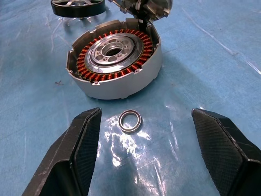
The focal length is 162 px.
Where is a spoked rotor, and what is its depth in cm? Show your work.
Pixel: (77, 7)
Edges: (52, 8), (105, 8)
Size in pixels = 105 - 52 = 53 px
Real size ~ 7.6 cm
Distance from the camera = focal length * real size / size in pixels = 162 * 7.6 / 53 = 23.2 cm
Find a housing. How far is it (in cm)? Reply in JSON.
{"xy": [114, 61], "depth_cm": 14.4}
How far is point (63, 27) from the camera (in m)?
0.263
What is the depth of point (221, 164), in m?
0.071
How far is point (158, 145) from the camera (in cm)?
11.9
